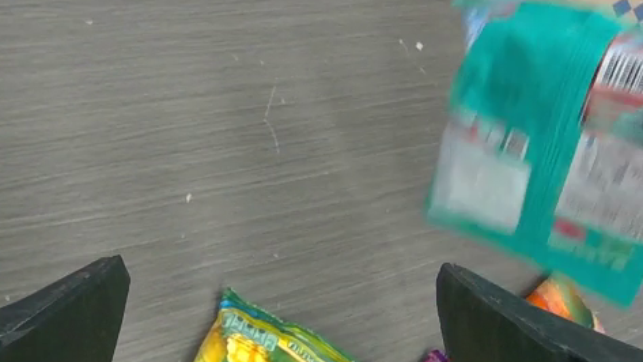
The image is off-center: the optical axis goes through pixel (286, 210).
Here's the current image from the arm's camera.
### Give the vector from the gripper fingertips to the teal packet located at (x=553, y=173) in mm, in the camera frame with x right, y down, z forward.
[137, -35, 117]

